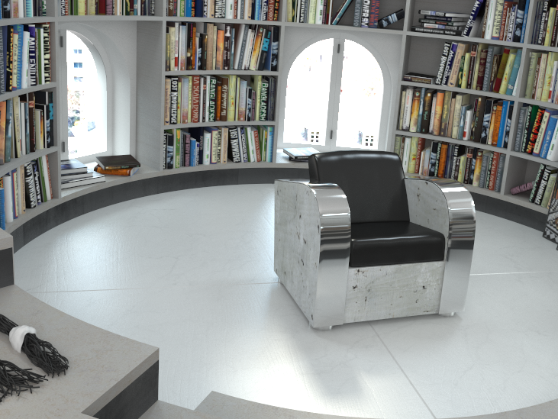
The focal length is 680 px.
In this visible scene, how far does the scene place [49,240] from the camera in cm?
408

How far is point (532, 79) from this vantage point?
15.3ft

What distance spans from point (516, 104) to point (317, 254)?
2.43m

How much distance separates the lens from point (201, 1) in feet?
15.9

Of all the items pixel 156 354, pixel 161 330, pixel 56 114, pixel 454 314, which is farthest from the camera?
pixel 56 114

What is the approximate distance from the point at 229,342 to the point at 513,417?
126cm

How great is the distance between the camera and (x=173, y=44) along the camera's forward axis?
476 centimetres

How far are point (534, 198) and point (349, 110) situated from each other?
26971 millimetres

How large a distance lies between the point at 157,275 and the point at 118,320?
516 mm

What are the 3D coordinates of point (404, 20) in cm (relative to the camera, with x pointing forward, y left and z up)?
(500, -95, 142)

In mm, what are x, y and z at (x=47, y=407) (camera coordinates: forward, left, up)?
(1724, 567, -485)

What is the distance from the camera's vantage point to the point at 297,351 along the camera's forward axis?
3044mm

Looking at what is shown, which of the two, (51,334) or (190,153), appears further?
(190,153)

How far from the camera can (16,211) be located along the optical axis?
12.7 ft

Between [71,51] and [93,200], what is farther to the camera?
[71,51]

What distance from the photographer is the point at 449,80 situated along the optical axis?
504 cm

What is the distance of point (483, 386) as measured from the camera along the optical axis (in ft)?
9.39

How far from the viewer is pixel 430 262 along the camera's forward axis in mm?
3284

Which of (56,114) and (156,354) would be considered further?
(56,114)

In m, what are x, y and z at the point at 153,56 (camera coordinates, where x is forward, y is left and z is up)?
(4.80, 0.90, 1.09)

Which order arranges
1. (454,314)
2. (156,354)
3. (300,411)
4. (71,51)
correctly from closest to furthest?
1. (156,354)
2. (300,411)
3. (454,314)
4. (71,51)

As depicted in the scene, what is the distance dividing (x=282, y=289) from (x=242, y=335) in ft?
1.74

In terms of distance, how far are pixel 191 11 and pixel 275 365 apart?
115 inches
